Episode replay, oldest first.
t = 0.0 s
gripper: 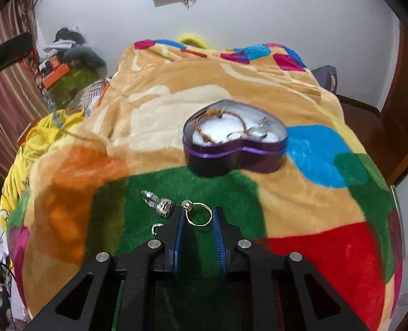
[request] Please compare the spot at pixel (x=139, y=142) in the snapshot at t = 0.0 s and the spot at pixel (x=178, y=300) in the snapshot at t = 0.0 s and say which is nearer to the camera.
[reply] spot at pixel (x=178, y=300) in the snapshot at t = 0.0 s
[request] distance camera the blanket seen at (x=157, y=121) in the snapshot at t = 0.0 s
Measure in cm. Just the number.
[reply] 23.0
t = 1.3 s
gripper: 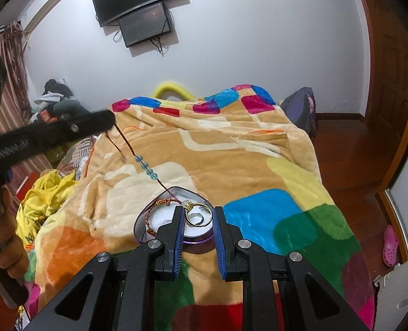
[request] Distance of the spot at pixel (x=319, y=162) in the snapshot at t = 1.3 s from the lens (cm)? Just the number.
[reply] 99.3
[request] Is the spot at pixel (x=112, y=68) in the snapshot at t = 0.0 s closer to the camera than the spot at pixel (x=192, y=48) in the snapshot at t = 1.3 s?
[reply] nope
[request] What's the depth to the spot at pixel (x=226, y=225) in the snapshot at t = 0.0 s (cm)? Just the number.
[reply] 9.6
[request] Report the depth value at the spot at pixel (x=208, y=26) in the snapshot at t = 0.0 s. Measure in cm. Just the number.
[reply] 97.5
